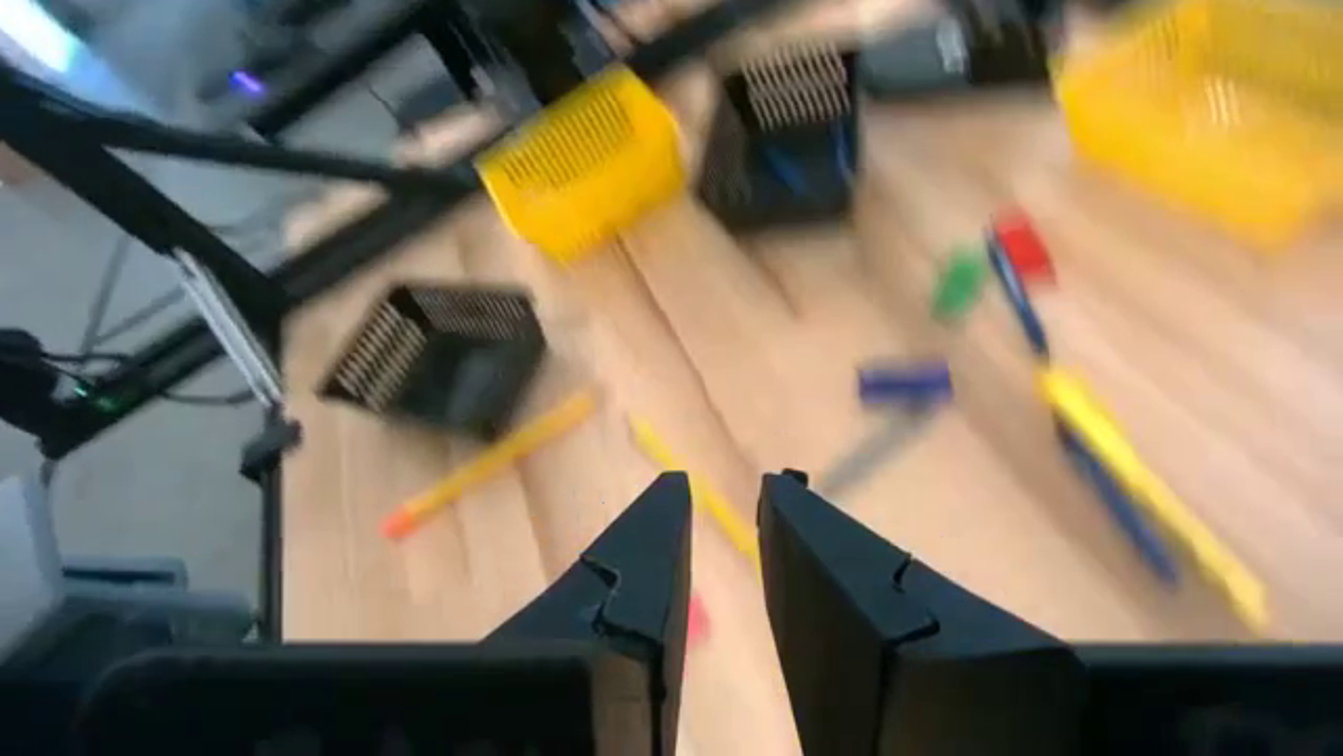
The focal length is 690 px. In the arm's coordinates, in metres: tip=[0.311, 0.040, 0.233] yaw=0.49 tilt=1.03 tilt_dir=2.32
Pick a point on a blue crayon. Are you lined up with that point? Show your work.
Blue crayon: pixel (1144, 538)
Where the gripper would land if lowered straight down: (918, 731)
Gap right in the picture ≈ 0.112 m
Gap up in the picture ≈ 0.070 m
Picture right, in the arm's axes = (cos(yaw), sin(yaw)) = (cos(0.49), sin(0.49)) = (0.882, 0.471)
Picture up, in the arm's axes = (-sin(yaw), cos(yaw)) = (-0.471, 0.882)
Move = gap right × picture right + gap up × picture up = 0.112 × (0.882, 0.471) + 0.070 × (-0.471, 0.882) = (0.066, 0.114) m
Goal = tip + move = (0.311, 0.040) + (0.066, 0.114) = (0.377, 0.154) m
Length of the move = √(0.066² + 0.114²) = 0.132 m
Lined up (within 0.02 m)? 0.132 ≥ 0.02, so no
